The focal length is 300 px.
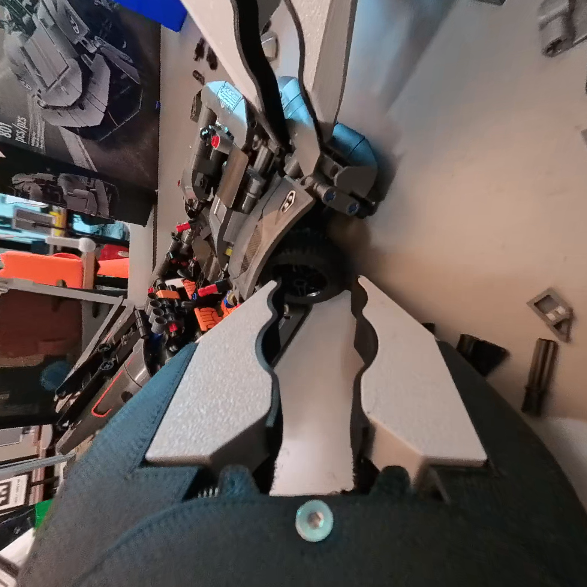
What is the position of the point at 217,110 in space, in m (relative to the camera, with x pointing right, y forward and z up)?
(-0.034, 0.149, 0.085)

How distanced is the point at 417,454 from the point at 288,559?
0.032m

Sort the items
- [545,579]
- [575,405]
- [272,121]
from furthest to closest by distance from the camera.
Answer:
[272,121] → [575,405] → [545,579]

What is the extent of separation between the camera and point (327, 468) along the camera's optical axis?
0.505 ft

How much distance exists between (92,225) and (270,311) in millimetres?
4447

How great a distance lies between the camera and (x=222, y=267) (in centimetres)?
16.4

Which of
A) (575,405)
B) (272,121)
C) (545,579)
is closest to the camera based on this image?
(545,579)

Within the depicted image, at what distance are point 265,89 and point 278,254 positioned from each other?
0.066 m

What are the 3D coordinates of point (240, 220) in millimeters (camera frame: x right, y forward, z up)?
(-23, 145, 34)

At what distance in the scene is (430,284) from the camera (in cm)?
12.1

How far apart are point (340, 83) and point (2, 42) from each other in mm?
493

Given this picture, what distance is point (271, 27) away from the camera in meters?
0.248

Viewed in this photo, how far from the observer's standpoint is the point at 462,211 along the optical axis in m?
0.114

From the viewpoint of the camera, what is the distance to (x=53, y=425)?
1.096m

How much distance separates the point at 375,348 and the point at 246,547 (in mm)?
60

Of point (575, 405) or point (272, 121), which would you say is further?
point (272, 121)

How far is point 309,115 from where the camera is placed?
0.132 meters

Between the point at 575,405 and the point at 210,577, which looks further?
the point at 575,405

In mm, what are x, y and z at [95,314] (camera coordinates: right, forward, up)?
(-732, 1199, -82)

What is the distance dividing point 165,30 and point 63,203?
31.7 cm

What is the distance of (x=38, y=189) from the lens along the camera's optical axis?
420 millimetres

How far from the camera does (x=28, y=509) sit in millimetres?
2017

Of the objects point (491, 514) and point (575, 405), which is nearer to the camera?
point (491, 514)
